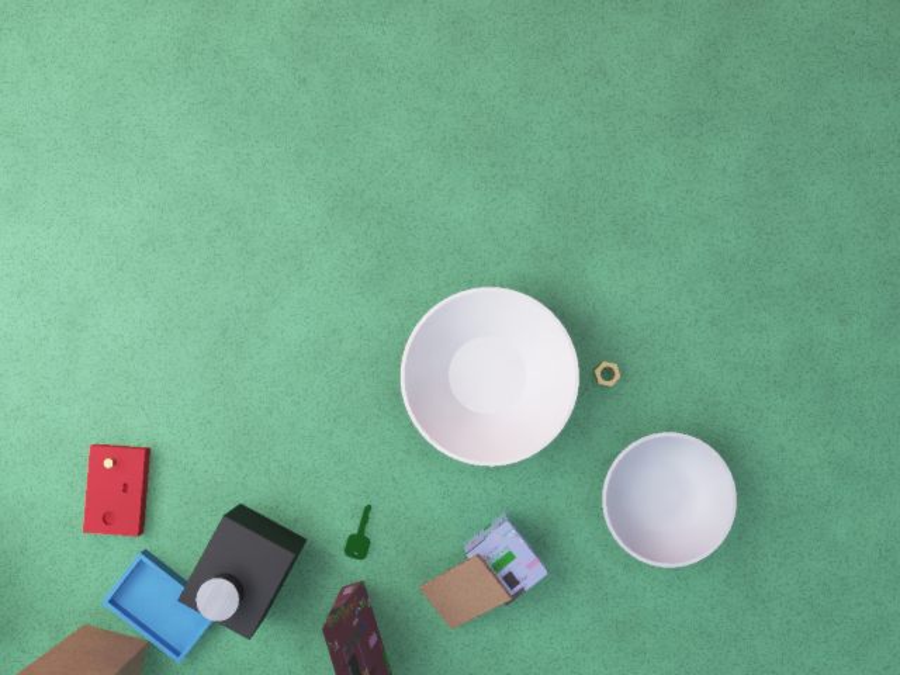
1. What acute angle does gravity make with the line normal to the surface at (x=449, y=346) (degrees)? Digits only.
41
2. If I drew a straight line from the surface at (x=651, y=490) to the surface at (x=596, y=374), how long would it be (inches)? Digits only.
4.3
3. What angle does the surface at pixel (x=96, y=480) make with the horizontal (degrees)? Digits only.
0
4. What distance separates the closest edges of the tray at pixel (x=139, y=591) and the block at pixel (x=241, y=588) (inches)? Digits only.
0.2
